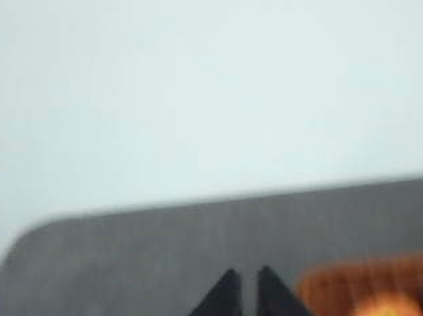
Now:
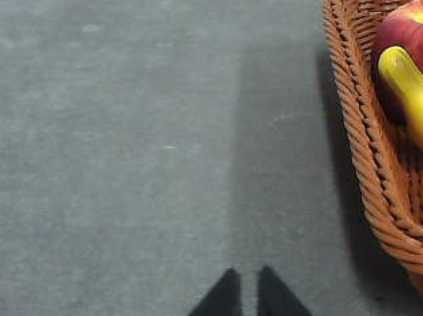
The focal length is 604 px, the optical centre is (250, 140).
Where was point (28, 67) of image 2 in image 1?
out of view
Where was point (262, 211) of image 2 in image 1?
out of view
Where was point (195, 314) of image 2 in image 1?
on the gripper
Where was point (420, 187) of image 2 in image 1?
out of view
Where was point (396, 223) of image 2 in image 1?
out of view
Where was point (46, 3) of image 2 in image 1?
[52, 281]
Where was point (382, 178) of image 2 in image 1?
out of view
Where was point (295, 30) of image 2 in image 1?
hidden
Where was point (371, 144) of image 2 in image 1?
out of view
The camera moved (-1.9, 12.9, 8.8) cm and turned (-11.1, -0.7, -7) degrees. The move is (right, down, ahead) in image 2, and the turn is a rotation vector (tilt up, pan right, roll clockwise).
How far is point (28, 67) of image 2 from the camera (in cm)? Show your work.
In image 1: out of view, so can't triangulate
Depth ≈ 46.6 cm
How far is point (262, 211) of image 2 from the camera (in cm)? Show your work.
In image 1: out of view, so can't triangulate
Depth ≈ 32.3 cm
